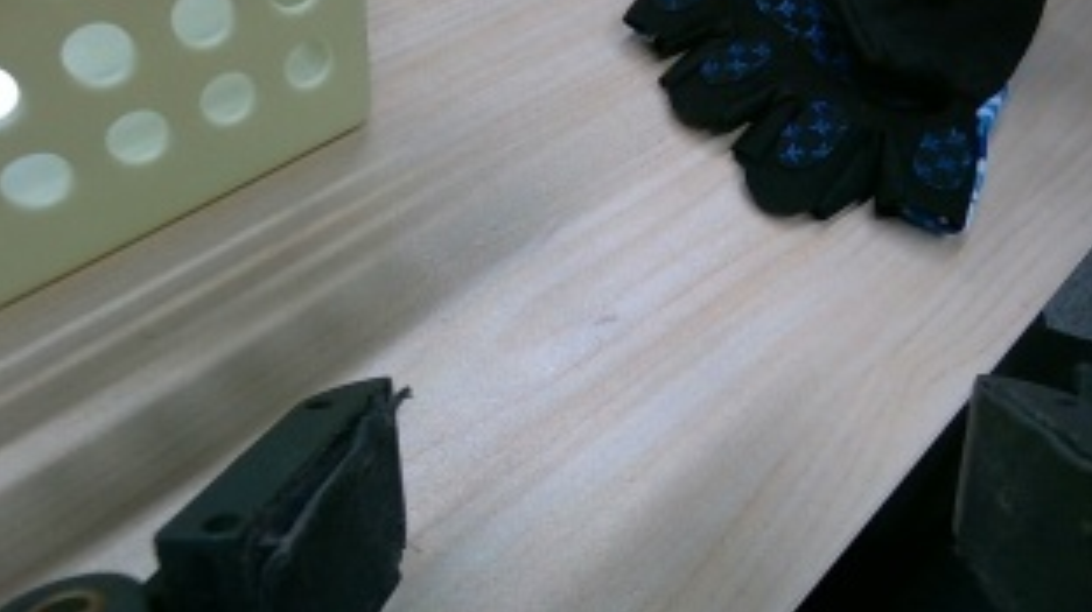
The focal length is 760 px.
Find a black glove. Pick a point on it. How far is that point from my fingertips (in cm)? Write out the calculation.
Where the fingertips would meet: at (688, 414), depth ≈ 11.4 cm
Black glove: at (827, 64), depth ≈ 18.0 cm
Forward = object depth - fingertip depth = 18.0 - 11.4 = 6.6 cm
Right of the fingertips ≈ 3.9 cm
Down from the fingertips ≈ -7.9 cm
Distance = sqrt(forward^2 + right^2 + down^2) = sqrt(6.6^2 + 3.9^2 + (-7.9)^2) = 11.0 cm
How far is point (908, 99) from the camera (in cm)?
17.6
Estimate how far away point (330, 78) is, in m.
0.136
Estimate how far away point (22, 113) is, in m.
0.100
